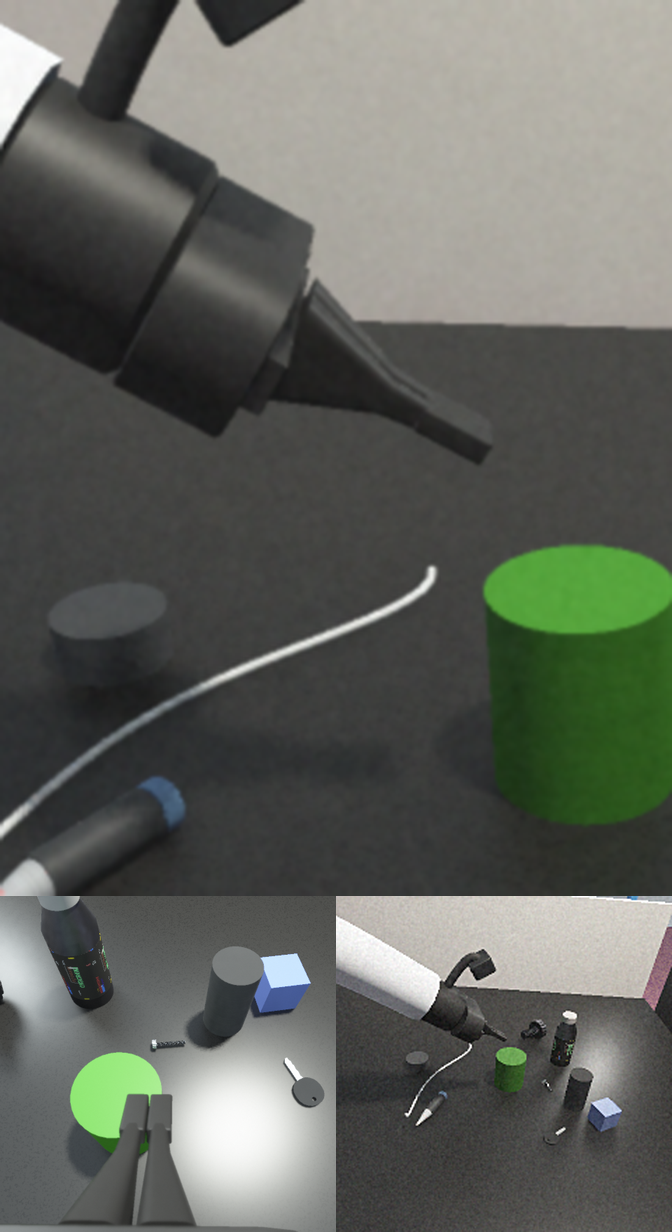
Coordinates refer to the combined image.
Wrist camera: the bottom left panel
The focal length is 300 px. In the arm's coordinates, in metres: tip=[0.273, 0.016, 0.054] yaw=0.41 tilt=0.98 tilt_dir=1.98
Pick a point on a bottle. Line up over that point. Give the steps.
Bottle: pixel (77, 949)
Going straight down, the gripper lands at: (159, 1153)
Error right in the picture ≈ -0.070 m
Error up in the picture ≈ 0.148 m
Picture right, in the arm's axes = (cos(yaw), sin(yaw)) = (cos(0.41), sin(0.41)) = (0.917, 0.399)
Picture up, in the arm's axes = (-sin(yaw), cos(yaw)) = (-0.399, 0.917)
Move = error right × picture right + error up × picture up = -0.070 × (0.917, 0.399) + 0.148 × (-0.399, 0.917) = (-0.123, 0.108) m
Goal = tip + move = (0.273, 0.016) + (-0.123, 0.108) = (0.150, 0.124) m
Distance to move = √((-0.123)² + 0.108²) = 0.164 m
Lined up to begin with (within 0.02 m)? 0.164 ≥ 0.02, so no
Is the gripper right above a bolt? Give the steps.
Bolt: pixel (166, 1043)
Going straight down, the gripper lands at: (159, 1153)
Error right in the picture ≈ 0.003 m
Error up in the picture ≈ 0.103 m
Picture right, in the arm's axes = (cos(yaw), sin(yaw)) = (cos(0.41), sin(0.41)) = (0.917, 0.399)
Picture up, in the arm's axes = (-sin(yaw), cos(yaw)) = (-0.399, 0.917)
Move = error right × picture right + error up × picture up = 0.003 × (0.917, 0.399) + 0.103 × (-0.399, 0.917) = (-0.038, 0.096) m
Goal = tip + move = (0.273, 0.016) + (-0.038, 0.096) = (0.235, 0.112) m
Distance to move = √((-0.038)² + 0.096²) = 0.103 m
Lined up (within 0.02 m)? 0.103 ≥ 0.02, so no
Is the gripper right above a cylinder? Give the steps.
Cylinder: pixel (109, 1094)
Going straight down, the gripper lands at: (159, 1153)
Error right in the picture ≈ -0.032 m
Error up in the picture ≈ 0.026 m
Picture right, in the arm's axes = (cos(yaw), sin(yaw)) = (cos(0.41), sin(0.41)) = (0.917, 0.399)
Picture up, in the arm's axes = (-sin(yaw), cos(yaw)) = (-0.399, 0.917)
Move = error right × picture right + error up × picture up = -0.032 × (0.917, 0.399) + 0.026 × (-0.399, 0.917) = (-0.040, 0.011) m
Goal = tip + move = (0.273, 0.016) + (-0.040, 0.011) = (0.233, 0.027) m
Distance to move = √((-0.040)² + 0.011²) = 0.041 m
Lined up (within 0.02 m)? 0.041 ≥ 0.02, so no
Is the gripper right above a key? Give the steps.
Key: pixel (305, 1088)
Going straight down, the gripper lands at: (159, 1153)
Error right in the picture ≈ 0.132 m
Error up in the picture ≈ 0.059 m
Picture right, in the arm's axes = (cos(yaw), sin(yaw)) = (cos(0.41), sin(0.41)) = (0.917, 0.399)
Picture up, in the arm's axes = (-sin(yaw), cos(yaw)) = (-0.399, 0.917)
Move = error right × picture right + error up × picture up = 0.132 × (0.917, 0.399) + 0.059 × (-0.399, 0.917) = (0.098, 0.107) m
Goal = tip + move = (0.273, 0.016) + (0.098, 0.107) = (0.371, 0.123) m
Distance to move = √(0.098² + 0.107²) = 0.145 m
Lined up (within 0.02 m)? 0.145 ≥ 0.02, so no
